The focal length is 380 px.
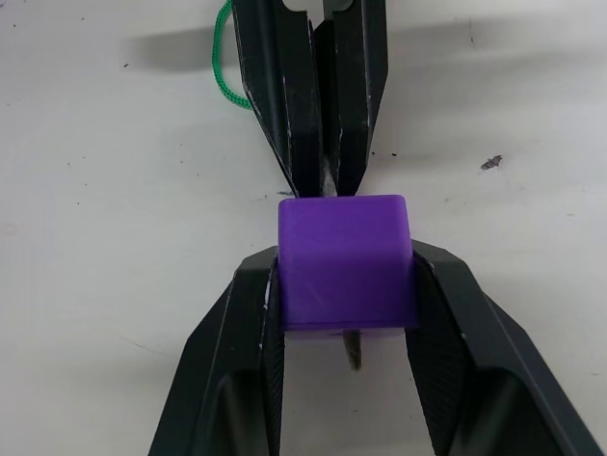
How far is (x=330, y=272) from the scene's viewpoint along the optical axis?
79 mm

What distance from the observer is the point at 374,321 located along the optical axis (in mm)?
75

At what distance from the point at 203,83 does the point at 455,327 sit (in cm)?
10.3

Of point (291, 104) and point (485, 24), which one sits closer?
point (291, 104)

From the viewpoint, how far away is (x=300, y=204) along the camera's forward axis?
8.6cm

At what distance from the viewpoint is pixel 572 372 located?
9.1 cm

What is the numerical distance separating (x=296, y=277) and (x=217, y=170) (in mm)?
49

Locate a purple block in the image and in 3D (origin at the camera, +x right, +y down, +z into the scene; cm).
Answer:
(344, 273), at (0.8, 0.9, 7.8)

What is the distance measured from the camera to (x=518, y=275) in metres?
0.099

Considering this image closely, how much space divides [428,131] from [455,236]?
0.032 m

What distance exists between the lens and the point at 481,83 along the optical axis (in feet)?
0.380

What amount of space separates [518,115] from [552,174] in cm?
2.0

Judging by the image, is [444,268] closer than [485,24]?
Yes

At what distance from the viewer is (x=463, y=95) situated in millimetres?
115

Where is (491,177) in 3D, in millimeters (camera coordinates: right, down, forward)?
(54, -14, 108)

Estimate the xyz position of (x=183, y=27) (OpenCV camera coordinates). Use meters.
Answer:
(-0.041, -0.068, 0.127)

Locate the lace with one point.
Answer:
(217,65)

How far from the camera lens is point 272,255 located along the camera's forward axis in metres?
0.087

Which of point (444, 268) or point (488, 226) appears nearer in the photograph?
point (444, 268)
